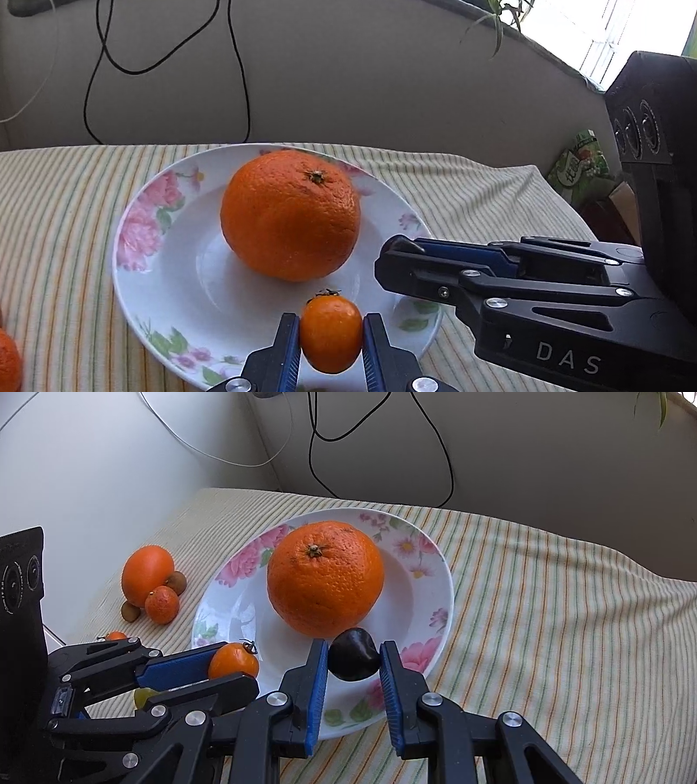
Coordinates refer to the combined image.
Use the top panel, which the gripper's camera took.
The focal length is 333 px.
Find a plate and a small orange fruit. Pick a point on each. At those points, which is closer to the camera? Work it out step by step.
Plate: at (159, 278), depth ~ 14.6 cm
Small orange fruit: at (330, 336), depth ~ 11.0 cm
Depths: 11.0 < 14.6
Closer to the camera: small orange fruit
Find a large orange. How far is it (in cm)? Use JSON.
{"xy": [289, 215], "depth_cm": 14.8}
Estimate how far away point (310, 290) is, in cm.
18.4
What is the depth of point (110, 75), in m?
0.337
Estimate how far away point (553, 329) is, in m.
0.072
